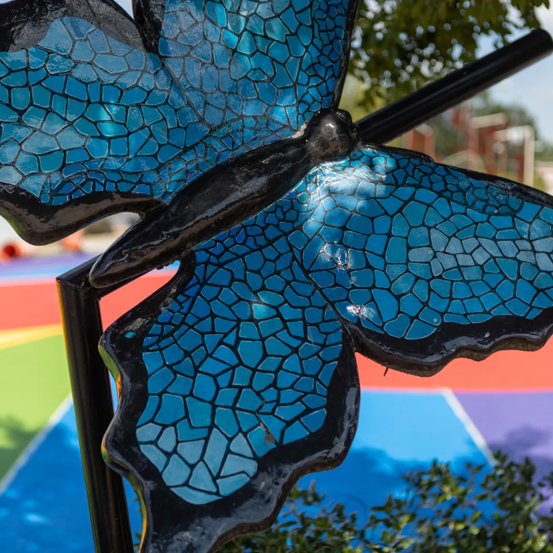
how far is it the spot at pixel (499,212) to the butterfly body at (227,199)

It comes to 37.3 centimeters.

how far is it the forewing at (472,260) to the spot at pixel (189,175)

It comes to 39.3 centimeters.

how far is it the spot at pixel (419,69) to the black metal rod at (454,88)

It comes to 79.4 centimeters.

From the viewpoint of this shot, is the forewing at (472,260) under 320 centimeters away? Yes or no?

yes

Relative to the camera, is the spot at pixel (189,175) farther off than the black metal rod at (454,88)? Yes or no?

no

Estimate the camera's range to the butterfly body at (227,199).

Looks like 132.8 centimeters.

